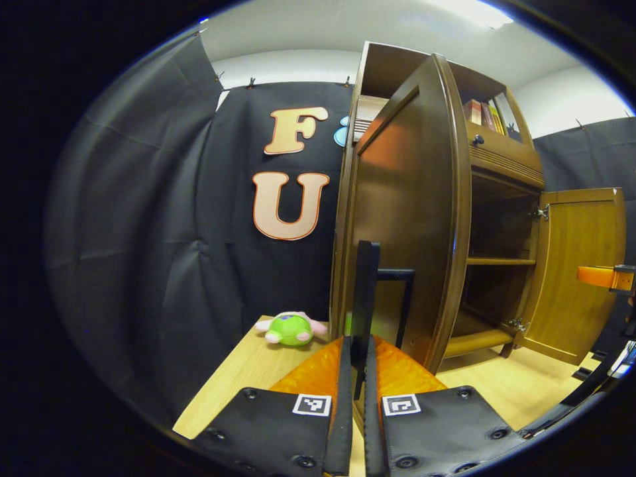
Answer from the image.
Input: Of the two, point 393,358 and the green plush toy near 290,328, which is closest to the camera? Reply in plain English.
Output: Pretty sure it's point 393,358.
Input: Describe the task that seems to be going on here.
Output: A gripper seems to be opening or closing the doors of a wooden cabinet.
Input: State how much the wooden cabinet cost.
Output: I can't tell what the cabinet cost from a photo.
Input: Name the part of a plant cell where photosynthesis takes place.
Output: Photosynthesis takes place in the chloroplasts.
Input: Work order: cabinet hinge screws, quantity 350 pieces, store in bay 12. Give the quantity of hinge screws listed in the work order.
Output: The work order lists 350 pieces of hinge screws.
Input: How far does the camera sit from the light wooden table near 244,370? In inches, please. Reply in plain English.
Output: Depth: 16.6 inches.
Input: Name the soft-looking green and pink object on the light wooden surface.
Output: A plush toy
